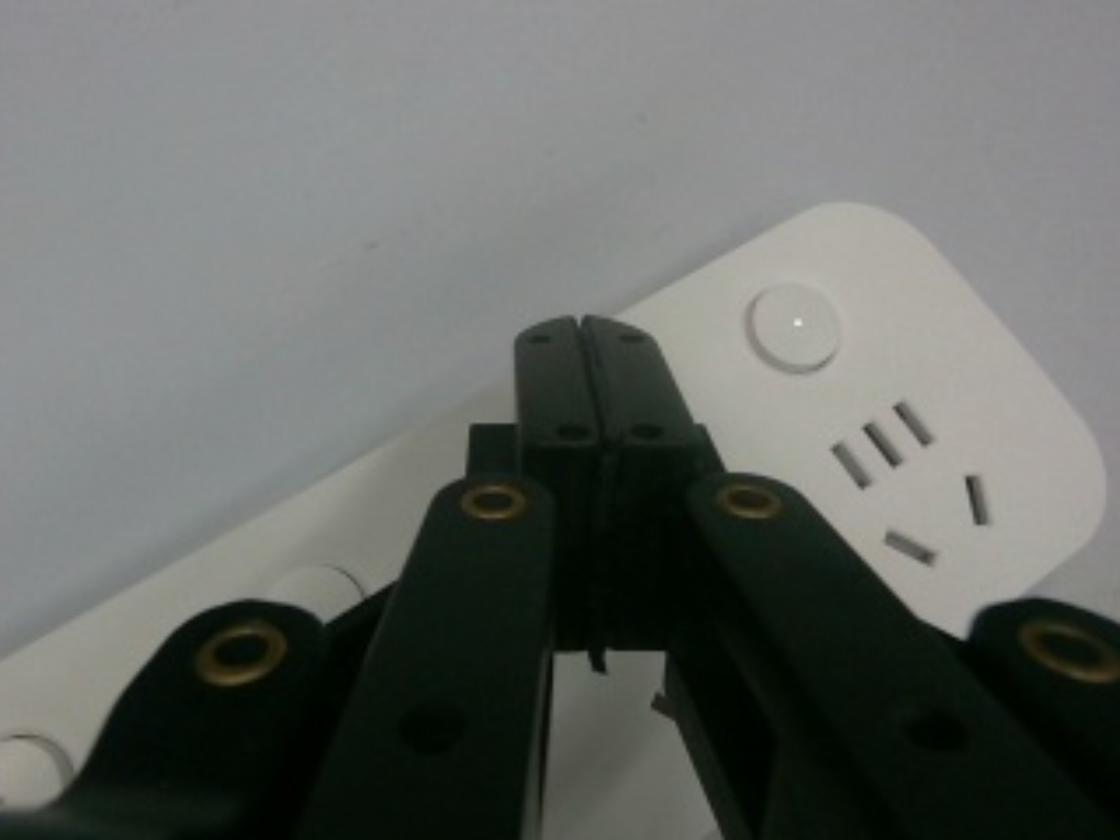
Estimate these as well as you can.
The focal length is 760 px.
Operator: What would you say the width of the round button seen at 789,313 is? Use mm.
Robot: 14 mm
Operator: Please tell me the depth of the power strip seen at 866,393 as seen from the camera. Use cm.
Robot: 12.0 cm
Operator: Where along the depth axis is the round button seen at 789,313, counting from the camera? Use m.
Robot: 0.122 m
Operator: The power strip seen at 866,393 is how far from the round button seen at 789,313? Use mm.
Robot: 18 mm
